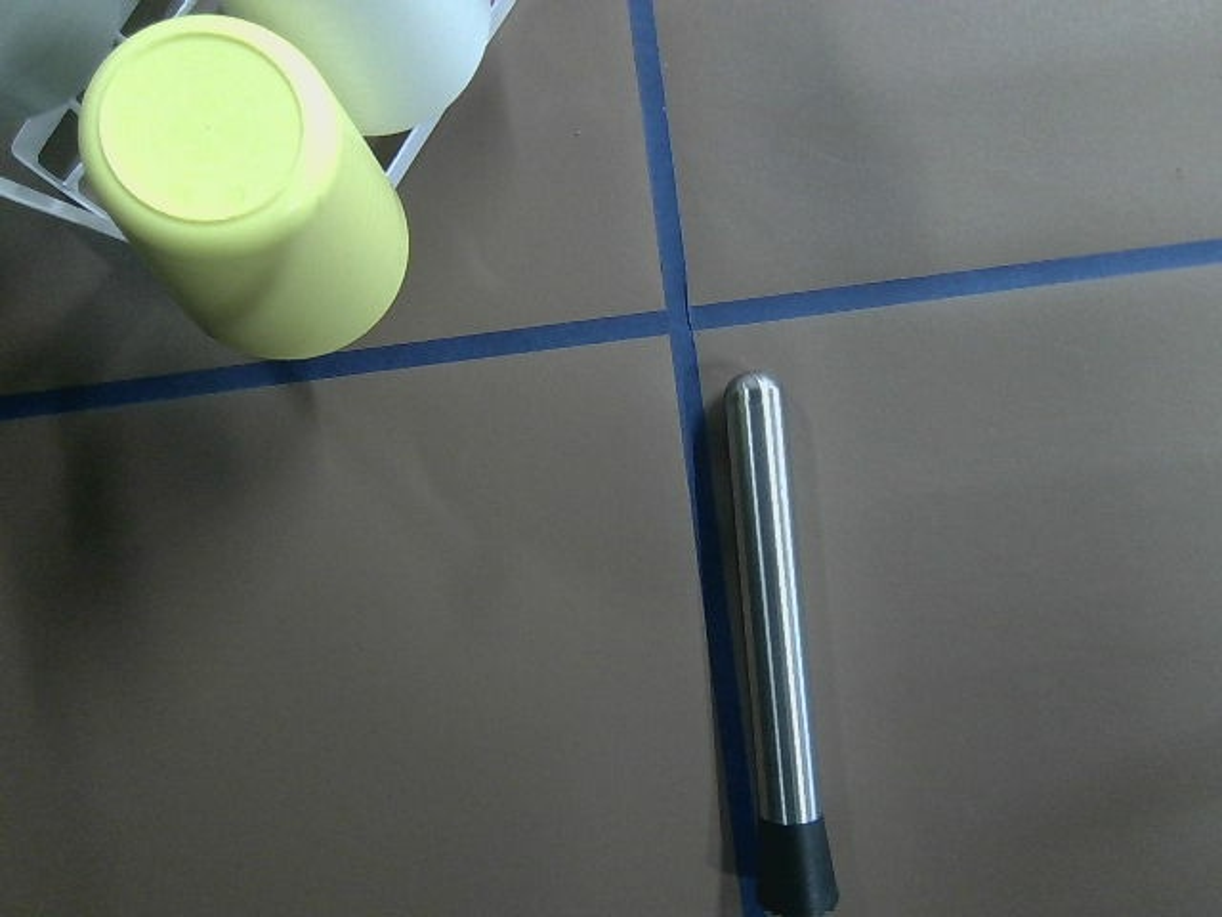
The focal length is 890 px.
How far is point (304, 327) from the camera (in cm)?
25.2
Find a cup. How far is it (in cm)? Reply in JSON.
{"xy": [222, 153], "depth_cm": 19.8}
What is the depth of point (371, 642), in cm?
35.7
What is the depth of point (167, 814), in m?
0.359
